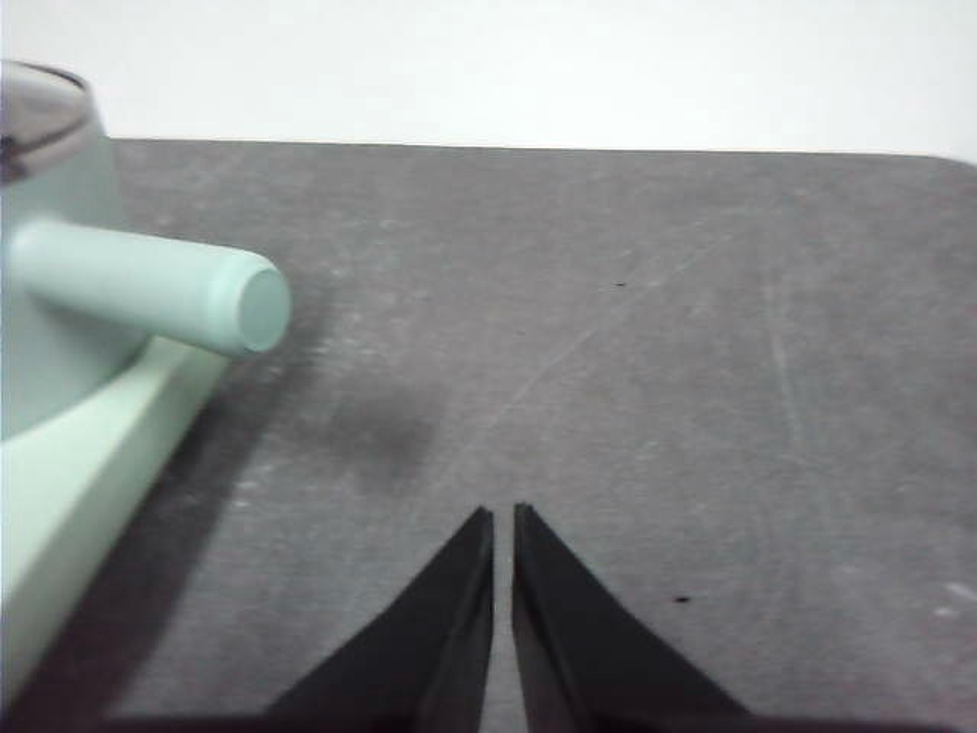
**Question:** I'd like to know the width of the handle. (Unit: inches) Return JSON.
**Answer:** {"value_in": 1.1}

**Question:** What is the maximum extent of the handle in inches? Return JSON.
**Answer:** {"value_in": 3.4}

**Question:** Camera distance of the handle in inches? Return JSON.
**Answer:** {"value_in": 7.6}

